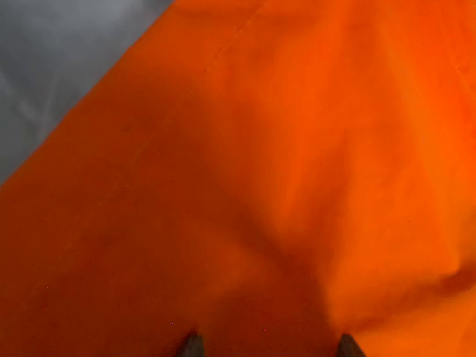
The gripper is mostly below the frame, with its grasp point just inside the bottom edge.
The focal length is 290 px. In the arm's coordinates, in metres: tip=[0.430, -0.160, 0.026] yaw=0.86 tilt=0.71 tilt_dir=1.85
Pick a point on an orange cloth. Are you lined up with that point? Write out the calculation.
Orange cloth: pixel (294, 182)
Where the gripper would land if lowered vertically: (262, 347)
Error right in the image ≈ 0.010 m
Error up in the image ≈ 0.052 m
Image right, in the arm's axes = (cos(yaw), sin(yaw)) = (cos(0.86), sin(0.86)) = (0.652, 0.758)
Image up, in the arm's axes = (-sin(yaw), cos(yaw)) = (-0.758, 0.652)
Move = error right × image right + error up × image up = 0.010 × (0.652, 0.758) + 0.052 × (-0.758, 0.652) = (-0.033, 0.041) m
New position = tip + move = (0.430, -0.160) + (-0.033, 0.041) = (0.397, -0.119) m
Distance to move = √((-0.033)² + 0.041²) = 0.053 m
Lined up (within 0.02 m)? 0.053 ≥ 0.02, so no
